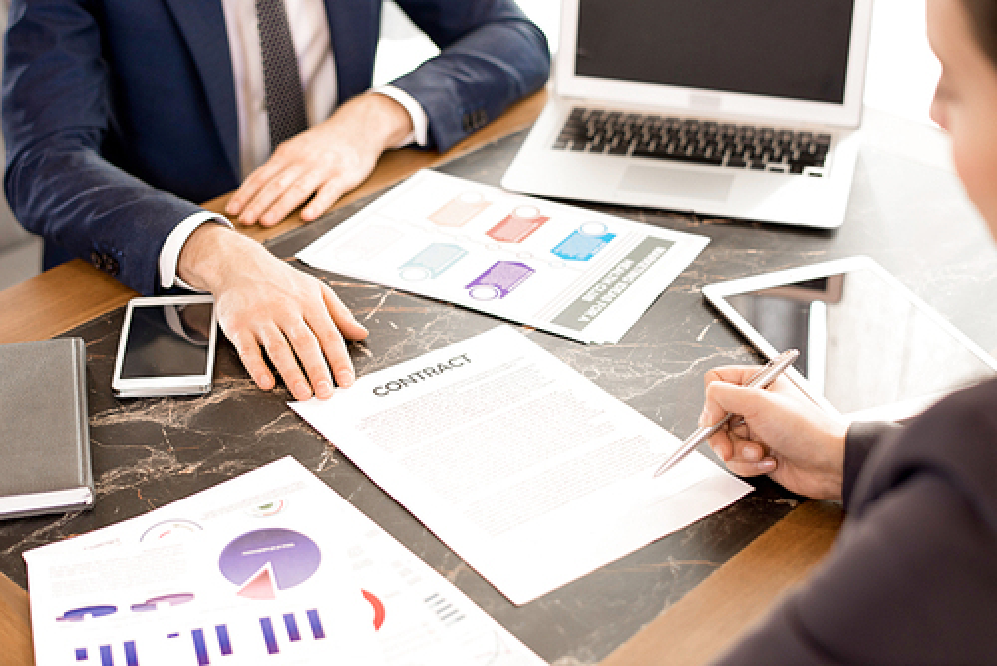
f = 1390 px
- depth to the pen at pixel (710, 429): 99.2 centimetres
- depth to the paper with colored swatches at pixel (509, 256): 124.1 centimetres
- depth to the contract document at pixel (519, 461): 99.6 centimetres
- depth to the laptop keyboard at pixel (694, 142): 138.6 centimetres
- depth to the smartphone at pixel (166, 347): 112.8 centimetres
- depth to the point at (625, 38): 138.4 centimetres
